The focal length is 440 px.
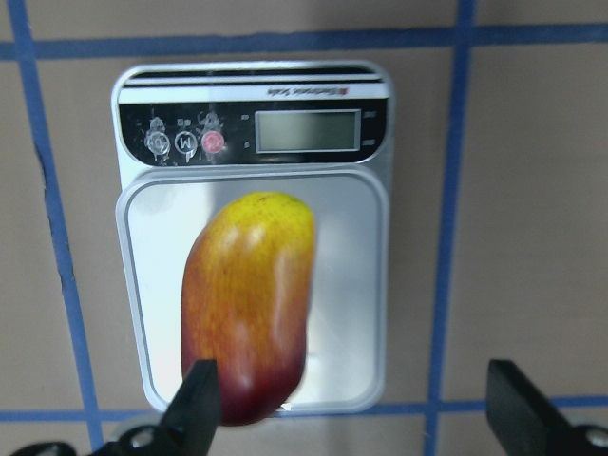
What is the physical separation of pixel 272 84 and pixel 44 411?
294 mm

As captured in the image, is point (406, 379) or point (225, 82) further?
point (406, 379)

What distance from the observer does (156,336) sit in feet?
0.95

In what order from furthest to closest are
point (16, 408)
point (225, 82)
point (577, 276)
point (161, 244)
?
point (16, 408), point (577, 276), point (161, 244), point (225, 82)

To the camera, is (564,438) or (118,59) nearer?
(564,438)

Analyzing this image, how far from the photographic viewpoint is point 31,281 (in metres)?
0.30

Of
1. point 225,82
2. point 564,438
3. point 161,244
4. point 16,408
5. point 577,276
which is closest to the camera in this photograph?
point 564,438

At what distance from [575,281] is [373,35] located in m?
0.21

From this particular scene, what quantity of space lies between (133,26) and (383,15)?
5.64 inches

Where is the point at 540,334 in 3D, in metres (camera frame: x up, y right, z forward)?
(-0.078, 0.164, 0.319)

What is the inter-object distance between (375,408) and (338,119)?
0.22 metres

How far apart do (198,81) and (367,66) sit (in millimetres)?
97

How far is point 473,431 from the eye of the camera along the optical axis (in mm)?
343

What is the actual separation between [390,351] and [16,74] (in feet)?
0.98

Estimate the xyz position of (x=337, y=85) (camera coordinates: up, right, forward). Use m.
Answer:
(0.080, 0.015, 0.254)

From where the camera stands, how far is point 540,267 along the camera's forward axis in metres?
0.30

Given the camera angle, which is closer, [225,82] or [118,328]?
[225,82]

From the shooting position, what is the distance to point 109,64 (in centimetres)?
26.0

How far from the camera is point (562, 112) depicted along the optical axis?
27.1 centimetres

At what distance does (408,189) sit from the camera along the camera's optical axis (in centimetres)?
28.5

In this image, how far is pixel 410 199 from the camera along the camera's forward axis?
0.944ft

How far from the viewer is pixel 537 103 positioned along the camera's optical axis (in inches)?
10.61

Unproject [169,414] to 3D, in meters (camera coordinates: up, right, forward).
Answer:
(-0.046, -0.034, 0.108)
